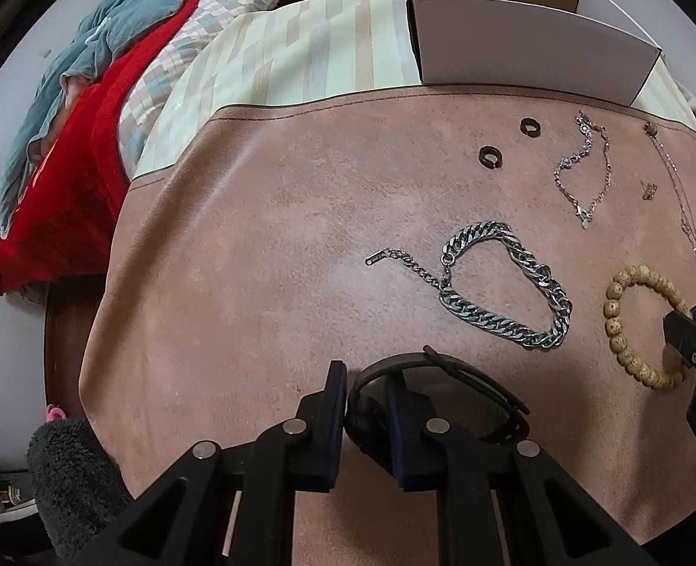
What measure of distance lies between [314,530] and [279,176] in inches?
8.22

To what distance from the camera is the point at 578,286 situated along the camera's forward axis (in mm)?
115

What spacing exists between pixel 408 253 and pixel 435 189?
3.9cm

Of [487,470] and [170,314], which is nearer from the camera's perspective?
[487,470]

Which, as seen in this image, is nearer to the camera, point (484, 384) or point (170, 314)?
point (484, 384)

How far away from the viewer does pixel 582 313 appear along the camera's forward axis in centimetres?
11.1

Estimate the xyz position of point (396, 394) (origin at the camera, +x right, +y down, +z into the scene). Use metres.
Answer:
(0.016, 0.037, 0.094)

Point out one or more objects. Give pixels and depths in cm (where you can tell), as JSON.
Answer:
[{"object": "pink mat", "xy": [264, 254], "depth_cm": 16.2}, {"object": "heavy silver chain bracelet", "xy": [506, 283]}, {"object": "black wristband", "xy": [463, 374], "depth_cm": 11.3}]

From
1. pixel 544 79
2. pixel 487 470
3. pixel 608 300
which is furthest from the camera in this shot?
pixel 544 79

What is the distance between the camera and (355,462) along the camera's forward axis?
0.410 feet

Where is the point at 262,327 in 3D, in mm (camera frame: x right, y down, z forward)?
(-46, 24, 152)

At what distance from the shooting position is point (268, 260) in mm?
161

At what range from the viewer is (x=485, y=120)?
148 millimetres

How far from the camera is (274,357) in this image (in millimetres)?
147

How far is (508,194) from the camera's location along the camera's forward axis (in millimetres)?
135

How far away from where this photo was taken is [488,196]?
13.7cm

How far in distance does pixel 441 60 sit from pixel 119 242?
0.969ft

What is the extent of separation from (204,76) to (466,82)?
0.265m
